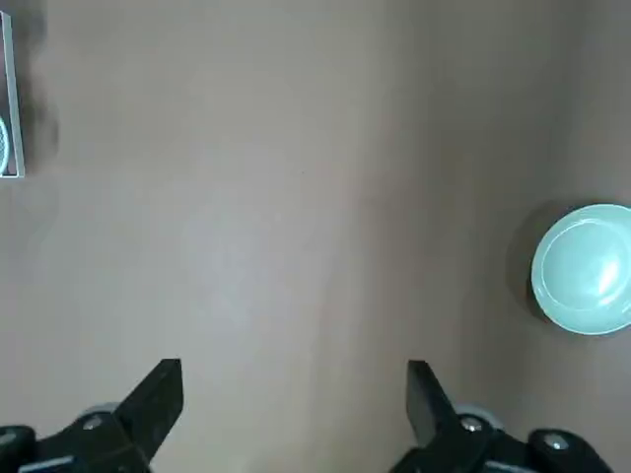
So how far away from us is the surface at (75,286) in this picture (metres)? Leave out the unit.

0.593

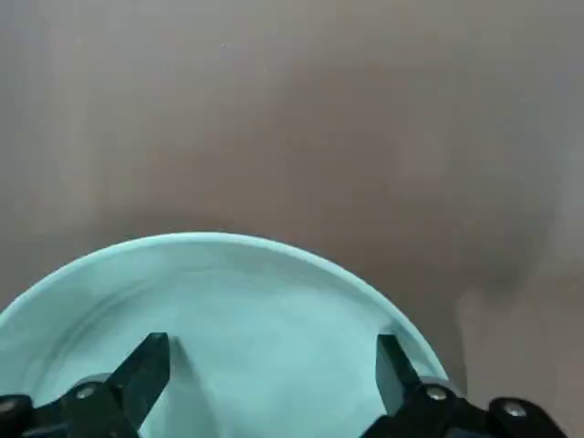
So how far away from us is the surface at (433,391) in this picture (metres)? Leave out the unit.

0.095

